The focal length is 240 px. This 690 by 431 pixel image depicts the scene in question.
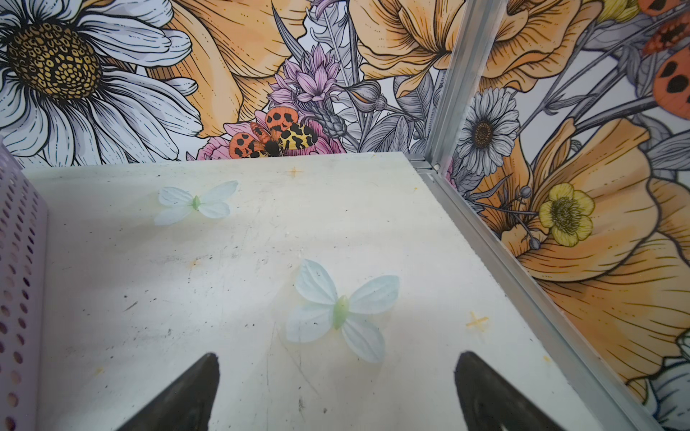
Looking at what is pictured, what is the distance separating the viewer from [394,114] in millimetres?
427

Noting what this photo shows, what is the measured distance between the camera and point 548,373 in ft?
0.621

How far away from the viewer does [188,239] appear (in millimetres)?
275

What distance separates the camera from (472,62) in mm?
369

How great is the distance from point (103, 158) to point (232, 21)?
0.294m

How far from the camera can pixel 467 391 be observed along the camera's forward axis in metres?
0.085

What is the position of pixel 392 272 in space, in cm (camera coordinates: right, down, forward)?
(5.5, 4.3, 24.8)

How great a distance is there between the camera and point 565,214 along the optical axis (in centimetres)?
27.1

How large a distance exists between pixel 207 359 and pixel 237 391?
0.111 metres

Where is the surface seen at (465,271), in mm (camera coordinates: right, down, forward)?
(133, 43, 254)

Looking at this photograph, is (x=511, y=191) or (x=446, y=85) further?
(x=446, y=85)

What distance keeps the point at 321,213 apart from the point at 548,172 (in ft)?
0.907

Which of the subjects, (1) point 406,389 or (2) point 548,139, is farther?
(2) point 548,139

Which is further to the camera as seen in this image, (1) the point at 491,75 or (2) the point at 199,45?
(1) the point at 491,75

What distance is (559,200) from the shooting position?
27.7 cm

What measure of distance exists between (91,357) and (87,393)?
2.6 centimetres

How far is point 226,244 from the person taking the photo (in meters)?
0.269
